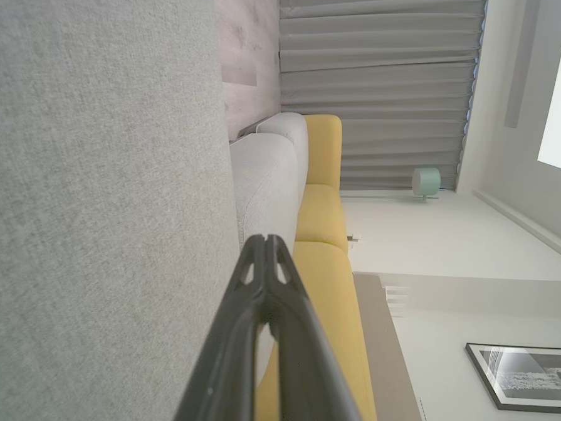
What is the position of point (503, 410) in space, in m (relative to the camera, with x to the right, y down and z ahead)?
(0.983, 0.883, 1.329)

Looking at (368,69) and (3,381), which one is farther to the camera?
(368,69)

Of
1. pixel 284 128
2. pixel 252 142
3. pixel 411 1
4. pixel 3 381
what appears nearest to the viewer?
pixel 3 381

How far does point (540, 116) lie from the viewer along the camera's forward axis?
2.706 meters

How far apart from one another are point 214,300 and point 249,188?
46.3 centimetres

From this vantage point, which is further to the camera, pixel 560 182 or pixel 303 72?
pixel 303 72

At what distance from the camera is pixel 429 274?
6.583ft

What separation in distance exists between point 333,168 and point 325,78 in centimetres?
124.0

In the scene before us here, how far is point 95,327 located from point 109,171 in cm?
7.7

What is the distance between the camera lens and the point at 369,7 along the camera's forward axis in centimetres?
321.1

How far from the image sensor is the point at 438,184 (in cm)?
335.8

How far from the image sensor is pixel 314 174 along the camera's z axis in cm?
293.5

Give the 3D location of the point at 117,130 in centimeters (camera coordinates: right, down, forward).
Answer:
(-8.6, -4.2, 15.7)

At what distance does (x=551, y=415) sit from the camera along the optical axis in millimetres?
1263

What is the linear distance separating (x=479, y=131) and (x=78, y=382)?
4042 millimetres

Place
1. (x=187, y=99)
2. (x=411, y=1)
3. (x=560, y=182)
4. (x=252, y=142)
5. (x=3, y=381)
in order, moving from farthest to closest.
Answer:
(x=411, y=1)
(x=560, y=182)
(x=252, y=142)
(x=187, y=99)
(x=3, y=381)

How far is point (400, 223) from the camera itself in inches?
111.79

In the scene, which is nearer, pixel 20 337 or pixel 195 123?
pixel 20 337

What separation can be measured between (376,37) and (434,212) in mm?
1918

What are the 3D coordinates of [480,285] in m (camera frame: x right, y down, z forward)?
(1.242, 0.469, 1.937)

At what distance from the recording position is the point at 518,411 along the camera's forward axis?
129.4cm

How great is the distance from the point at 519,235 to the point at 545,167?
2.064ft

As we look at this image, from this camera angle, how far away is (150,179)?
187 millimetres
